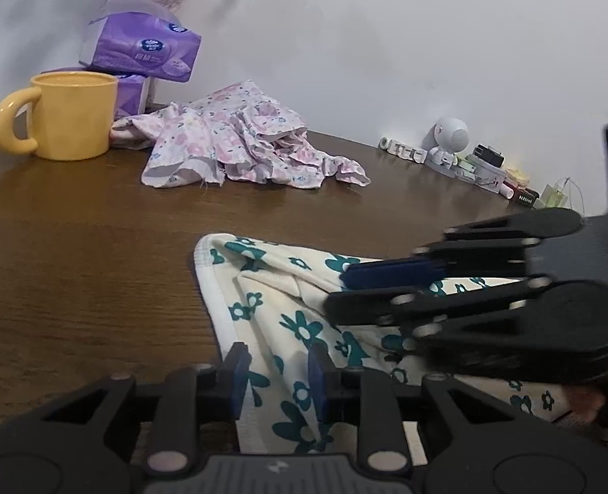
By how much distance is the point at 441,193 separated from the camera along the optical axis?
2.068 ft

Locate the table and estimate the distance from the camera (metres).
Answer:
(28, 277), 0.170 metres

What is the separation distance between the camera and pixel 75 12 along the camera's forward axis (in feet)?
1.542

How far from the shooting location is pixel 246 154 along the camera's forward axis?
0.379m

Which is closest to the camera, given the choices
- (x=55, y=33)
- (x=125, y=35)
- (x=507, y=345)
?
(x=507, y=345)

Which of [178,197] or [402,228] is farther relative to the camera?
[402,228]

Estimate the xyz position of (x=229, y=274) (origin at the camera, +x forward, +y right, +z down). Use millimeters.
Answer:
(220, -44, 16)

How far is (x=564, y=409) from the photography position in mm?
201

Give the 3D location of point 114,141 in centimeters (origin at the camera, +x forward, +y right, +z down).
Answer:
(35.3, -20.0, -11.6)

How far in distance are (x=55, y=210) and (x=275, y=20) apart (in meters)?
0.555

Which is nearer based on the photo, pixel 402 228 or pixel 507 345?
pixel 507 345

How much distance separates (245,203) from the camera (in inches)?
13.27

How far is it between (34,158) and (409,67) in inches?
28.54

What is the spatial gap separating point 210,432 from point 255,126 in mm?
376

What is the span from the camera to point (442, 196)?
2.017 ft

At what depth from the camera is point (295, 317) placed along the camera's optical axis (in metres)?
0.204

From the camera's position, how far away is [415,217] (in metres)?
0.461

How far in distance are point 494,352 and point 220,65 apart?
2.162 ft
